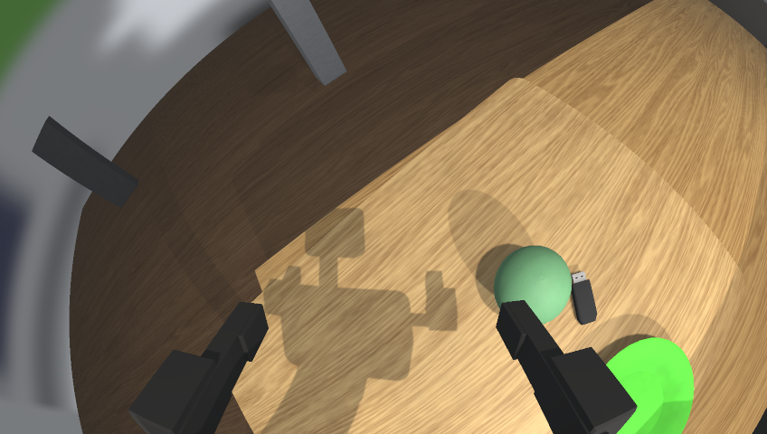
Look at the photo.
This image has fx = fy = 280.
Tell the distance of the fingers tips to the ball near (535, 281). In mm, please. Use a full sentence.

Measured at the fingertips, my distance to the ball near (535, 281) is 121 mm.

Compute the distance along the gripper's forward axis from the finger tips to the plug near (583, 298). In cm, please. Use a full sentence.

Depth-wise, along the approach, the plug near (583, 298) lies in front of the fingers by 7 cm.

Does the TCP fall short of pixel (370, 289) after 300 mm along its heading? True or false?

false

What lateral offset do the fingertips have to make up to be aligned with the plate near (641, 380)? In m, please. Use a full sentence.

The lateral offset of the plate near (641, 380) from the gripper fingertips is 0.24 m to the right.

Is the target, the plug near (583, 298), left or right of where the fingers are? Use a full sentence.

In this image, the plug near (583, 298) sits on the gripper's right.

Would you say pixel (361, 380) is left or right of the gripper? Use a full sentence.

For alignment with pixel (361, 380), the direction of travel is left.

